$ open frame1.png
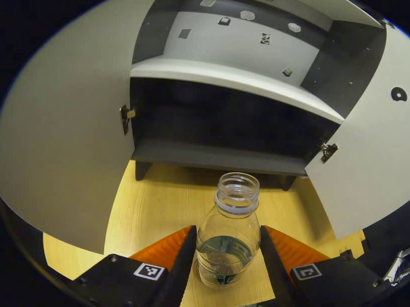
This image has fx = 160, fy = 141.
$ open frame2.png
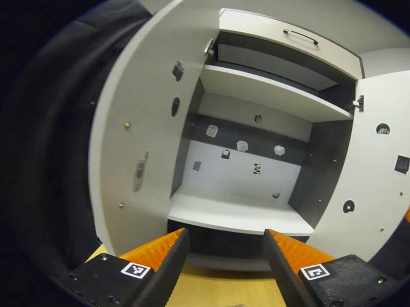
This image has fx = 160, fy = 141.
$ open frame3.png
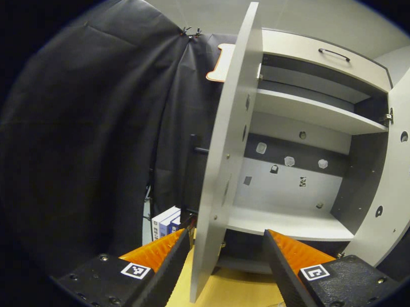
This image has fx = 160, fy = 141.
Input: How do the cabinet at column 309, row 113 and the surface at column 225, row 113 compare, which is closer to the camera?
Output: the surface at column 225, row 113
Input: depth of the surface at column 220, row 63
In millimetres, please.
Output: 680 mm
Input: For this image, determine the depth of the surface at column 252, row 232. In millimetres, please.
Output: 380 mm
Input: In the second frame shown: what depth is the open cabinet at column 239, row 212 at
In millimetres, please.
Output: 455 mm
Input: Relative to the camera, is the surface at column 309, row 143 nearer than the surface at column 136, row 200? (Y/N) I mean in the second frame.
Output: N
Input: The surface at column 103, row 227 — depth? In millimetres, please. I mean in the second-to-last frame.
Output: 131 mm
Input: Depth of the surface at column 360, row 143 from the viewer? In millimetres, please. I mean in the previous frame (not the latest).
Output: 279 mm
